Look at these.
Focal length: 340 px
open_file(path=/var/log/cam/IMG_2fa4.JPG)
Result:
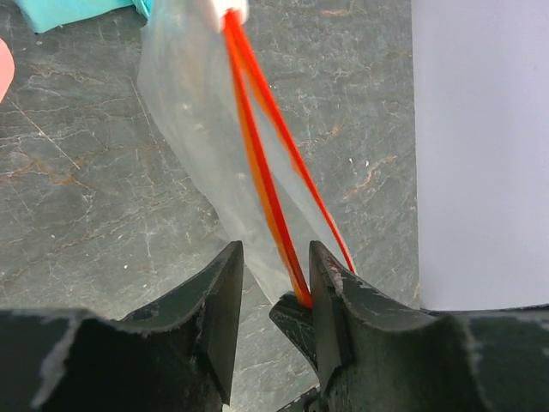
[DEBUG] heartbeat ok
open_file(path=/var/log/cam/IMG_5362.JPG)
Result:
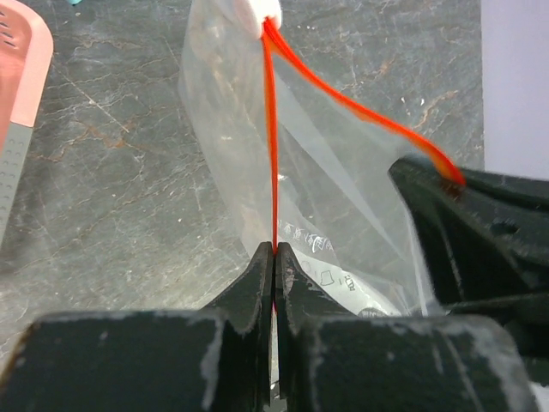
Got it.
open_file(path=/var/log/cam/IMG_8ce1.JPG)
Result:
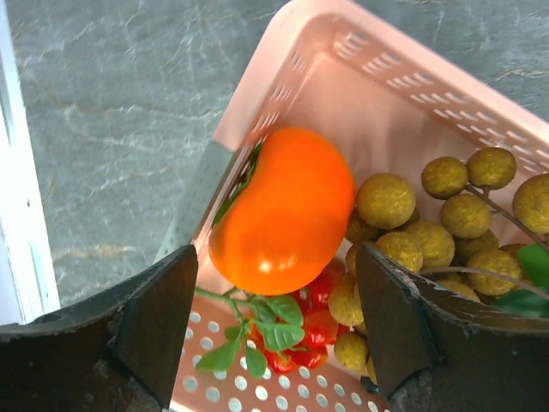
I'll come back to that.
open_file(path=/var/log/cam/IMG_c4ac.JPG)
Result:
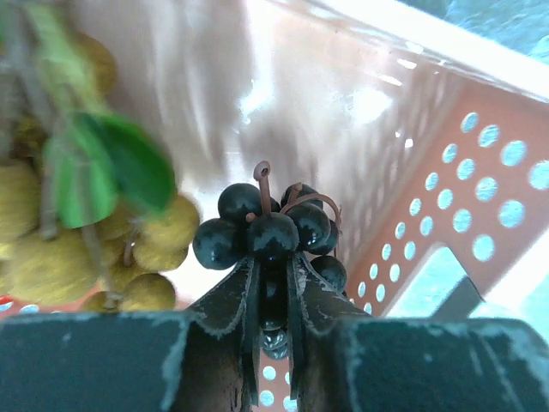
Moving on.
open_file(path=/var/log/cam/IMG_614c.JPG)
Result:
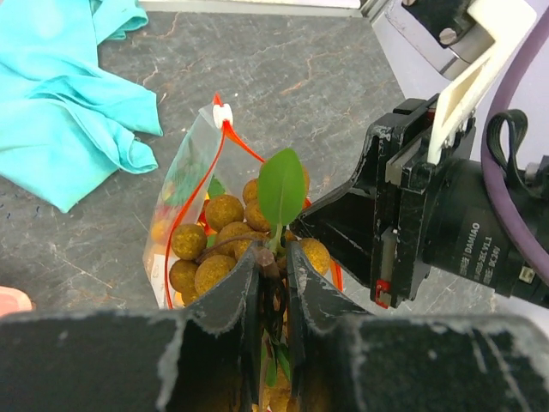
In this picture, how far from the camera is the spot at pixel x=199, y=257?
Roughly 7.3 in
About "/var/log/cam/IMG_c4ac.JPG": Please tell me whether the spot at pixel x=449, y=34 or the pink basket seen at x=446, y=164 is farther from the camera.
The pink basket seen at x=446, y=164
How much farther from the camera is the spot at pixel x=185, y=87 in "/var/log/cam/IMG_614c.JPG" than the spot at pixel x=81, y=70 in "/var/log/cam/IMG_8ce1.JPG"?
11.8 in
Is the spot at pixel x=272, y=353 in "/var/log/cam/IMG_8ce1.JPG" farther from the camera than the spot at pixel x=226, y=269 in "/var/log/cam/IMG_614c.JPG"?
Yes
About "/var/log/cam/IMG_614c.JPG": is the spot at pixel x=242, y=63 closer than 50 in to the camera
Yes
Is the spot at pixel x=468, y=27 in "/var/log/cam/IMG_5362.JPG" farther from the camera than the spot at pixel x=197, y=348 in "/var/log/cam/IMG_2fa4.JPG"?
Yes
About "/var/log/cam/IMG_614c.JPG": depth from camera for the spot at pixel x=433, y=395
Roughly 1.1 in
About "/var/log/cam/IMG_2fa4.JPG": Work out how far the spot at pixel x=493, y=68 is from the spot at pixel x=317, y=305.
Roughly 27.0 in
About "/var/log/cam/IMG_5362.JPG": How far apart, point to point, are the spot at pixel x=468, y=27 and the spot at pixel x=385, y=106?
Roughly 10.2 in
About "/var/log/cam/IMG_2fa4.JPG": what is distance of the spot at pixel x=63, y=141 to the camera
Roughly 10.4 in
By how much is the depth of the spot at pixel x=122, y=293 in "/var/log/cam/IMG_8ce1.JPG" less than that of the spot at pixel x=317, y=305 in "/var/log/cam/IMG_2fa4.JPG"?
1.1 in
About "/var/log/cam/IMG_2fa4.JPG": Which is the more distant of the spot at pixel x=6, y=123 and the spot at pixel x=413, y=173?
The spot at pixel x=413, y=173
